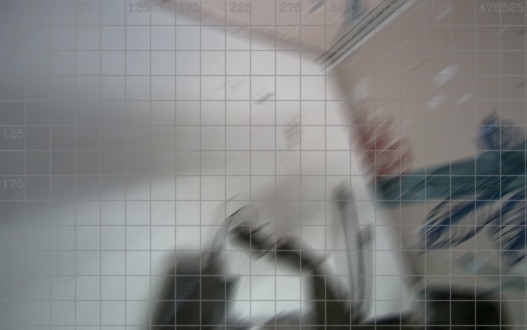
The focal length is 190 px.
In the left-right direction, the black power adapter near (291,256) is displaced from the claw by 4 cm to the right.
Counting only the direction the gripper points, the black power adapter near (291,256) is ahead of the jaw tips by 11 cm.
